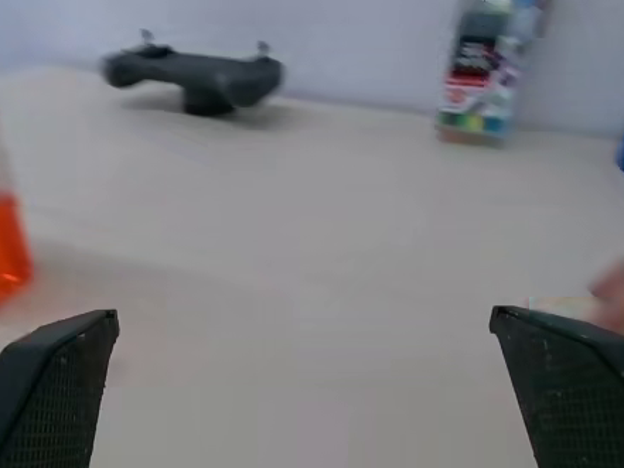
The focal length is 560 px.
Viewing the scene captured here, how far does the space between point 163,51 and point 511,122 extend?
15.69 inches

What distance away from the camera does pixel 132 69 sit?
0.611 m

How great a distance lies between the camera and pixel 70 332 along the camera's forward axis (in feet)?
0.257

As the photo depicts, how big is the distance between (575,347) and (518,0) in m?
0.544

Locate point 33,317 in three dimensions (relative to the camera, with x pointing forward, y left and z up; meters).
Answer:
(0.281, 0.149, -0.044)

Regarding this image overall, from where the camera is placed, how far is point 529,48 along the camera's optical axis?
597 mm

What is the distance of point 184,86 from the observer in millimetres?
601

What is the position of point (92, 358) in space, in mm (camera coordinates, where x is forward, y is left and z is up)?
(86, 35, -20)

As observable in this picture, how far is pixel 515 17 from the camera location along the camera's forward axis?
0.548 meters

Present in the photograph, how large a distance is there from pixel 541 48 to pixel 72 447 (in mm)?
619

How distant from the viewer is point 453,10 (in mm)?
613

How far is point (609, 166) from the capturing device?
1.749 feet

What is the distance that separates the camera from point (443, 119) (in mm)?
564

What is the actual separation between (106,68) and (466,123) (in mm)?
389

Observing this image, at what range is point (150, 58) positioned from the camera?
63.4 cm

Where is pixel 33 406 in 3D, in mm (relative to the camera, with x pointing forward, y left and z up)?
(62, 33, -21)
